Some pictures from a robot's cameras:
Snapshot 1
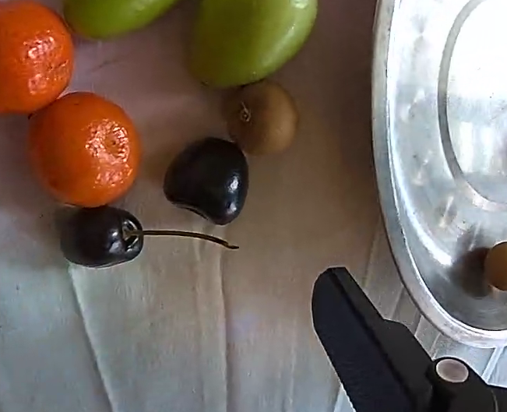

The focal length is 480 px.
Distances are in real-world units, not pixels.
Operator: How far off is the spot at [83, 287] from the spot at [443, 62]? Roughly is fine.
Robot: Just about 240 mm.
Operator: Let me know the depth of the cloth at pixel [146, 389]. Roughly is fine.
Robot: Roughly 242 mm.
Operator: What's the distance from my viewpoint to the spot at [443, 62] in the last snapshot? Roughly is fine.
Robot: 272 mm, roughly.
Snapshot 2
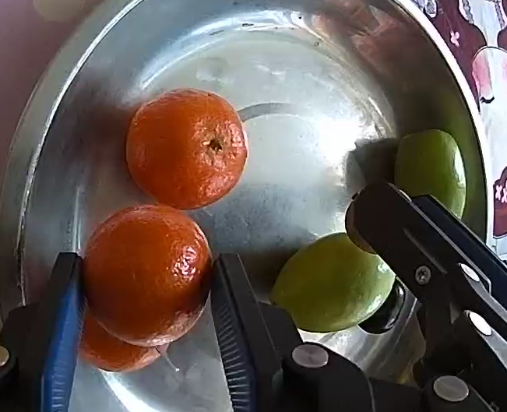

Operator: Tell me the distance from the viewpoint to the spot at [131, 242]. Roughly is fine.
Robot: About 120 mm from the camera.
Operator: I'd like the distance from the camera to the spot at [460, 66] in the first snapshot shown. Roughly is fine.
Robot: Its depth is about 278 mm.
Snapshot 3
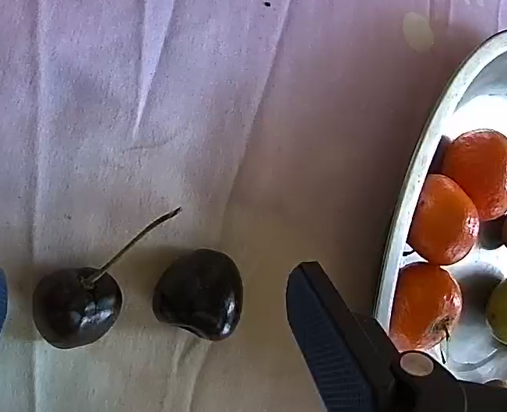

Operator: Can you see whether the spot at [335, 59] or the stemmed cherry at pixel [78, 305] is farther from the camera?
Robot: I'd go with the spot at [335, 59].
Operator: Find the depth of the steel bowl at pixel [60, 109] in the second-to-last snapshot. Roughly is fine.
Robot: Depth: 174 mm.
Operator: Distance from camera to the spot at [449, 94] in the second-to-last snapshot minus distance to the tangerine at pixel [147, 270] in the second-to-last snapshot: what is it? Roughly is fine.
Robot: It's 200 mm farther away.
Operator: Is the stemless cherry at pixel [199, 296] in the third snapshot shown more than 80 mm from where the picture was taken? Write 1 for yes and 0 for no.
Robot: 1
